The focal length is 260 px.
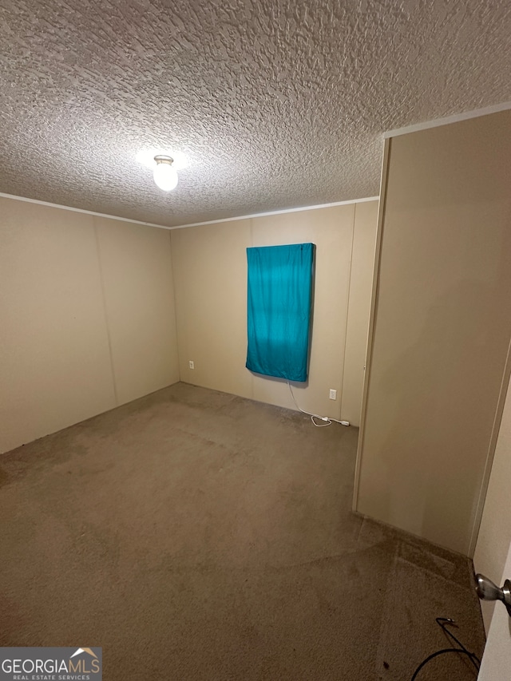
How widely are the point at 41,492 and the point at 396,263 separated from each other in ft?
9.68

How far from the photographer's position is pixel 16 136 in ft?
4.51

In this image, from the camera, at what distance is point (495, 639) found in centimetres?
61

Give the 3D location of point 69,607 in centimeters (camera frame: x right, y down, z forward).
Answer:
(-91, 131, 125)

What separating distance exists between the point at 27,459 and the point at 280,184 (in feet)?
10.9

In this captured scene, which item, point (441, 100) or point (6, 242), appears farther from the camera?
point (6, 242)

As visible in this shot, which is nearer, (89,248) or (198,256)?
(89,248)

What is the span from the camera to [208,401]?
356 centimetres

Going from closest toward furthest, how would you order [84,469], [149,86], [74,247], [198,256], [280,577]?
[149,86] → [280,577] → [84,469] → [74,247] → [198,256]

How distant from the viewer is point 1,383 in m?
2.36

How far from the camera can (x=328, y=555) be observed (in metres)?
1.51

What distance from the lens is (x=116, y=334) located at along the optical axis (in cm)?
327

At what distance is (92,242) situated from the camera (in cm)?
291

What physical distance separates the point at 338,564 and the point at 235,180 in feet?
8.83

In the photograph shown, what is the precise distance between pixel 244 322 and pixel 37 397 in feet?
7.80

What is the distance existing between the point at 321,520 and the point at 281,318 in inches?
79.4

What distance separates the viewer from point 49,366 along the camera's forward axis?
2.68 m

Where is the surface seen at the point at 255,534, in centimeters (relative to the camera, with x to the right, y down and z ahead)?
(0, 125, 165)

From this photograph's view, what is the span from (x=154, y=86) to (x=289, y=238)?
6.82 feet

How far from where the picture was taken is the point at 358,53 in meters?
0.88

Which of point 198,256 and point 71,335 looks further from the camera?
point 198,256

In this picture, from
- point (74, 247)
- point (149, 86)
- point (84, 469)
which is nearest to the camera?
point (149, 86)

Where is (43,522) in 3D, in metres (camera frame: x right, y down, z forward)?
(-1.42, 1.22, 1.72)
